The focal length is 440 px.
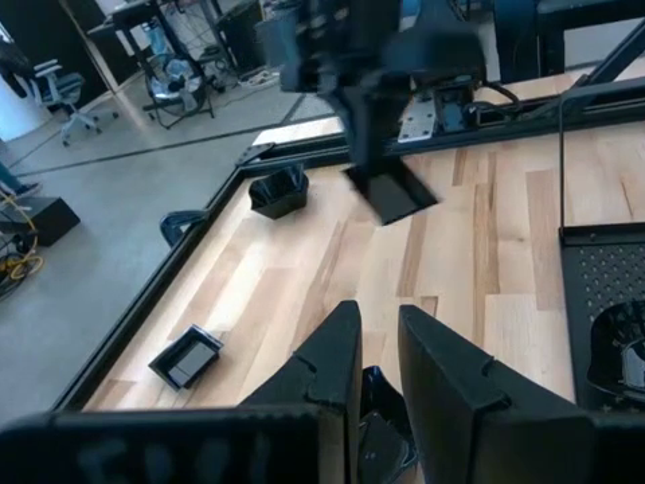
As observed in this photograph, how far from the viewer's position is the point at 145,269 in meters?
2.345

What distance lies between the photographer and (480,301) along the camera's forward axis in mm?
398

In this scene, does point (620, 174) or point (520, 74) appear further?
point (520, 74)

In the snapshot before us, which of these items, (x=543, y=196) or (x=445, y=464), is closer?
(x=445, y=464)

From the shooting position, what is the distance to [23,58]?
4.218 meters

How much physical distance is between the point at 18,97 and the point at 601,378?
222.92 inches

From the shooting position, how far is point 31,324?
2317 mm

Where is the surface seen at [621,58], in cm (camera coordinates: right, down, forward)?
(34.7, -21.3, 48.6)

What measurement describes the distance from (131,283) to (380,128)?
7.355ft

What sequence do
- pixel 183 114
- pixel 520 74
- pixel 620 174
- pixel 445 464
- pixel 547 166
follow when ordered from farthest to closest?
pixel 183 114 > pixel 520 74 > pixel 547 166 > pixel 620 174 > pixel 445 464

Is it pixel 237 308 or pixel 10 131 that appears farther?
pixel 10 131

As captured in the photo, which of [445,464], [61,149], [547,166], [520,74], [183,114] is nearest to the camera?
[445,464]

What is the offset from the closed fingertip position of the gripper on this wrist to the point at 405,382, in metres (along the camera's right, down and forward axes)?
(0.003, 0.011, -0.014)

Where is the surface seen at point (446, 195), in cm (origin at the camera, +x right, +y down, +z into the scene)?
(15.6, -5.8, 53.7)

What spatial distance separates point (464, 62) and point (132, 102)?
5.293 m

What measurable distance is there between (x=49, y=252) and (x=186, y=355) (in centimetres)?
294.5

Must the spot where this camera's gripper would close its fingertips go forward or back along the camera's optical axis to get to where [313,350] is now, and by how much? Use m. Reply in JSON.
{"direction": "back", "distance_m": 0.030}

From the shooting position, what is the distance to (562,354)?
332 millimetres

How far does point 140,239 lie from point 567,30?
7.904 ft

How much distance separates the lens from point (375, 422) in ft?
1.107

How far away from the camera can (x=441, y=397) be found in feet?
0.238

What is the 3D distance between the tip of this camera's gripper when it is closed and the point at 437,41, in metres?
0.218

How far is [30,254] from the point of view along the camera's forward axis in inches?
114.45

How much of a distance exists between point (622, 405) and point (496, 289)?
14.0 cm

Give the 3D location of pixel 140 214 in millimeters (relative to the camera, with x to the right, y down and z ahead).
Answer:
(-1185, -179, 2889)

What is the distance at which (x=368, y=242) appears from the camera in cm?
51.8

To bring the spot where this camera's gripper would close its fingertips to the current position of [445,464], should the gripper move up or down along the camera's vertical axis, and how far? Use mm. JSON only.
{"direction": "down", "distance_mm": 17}
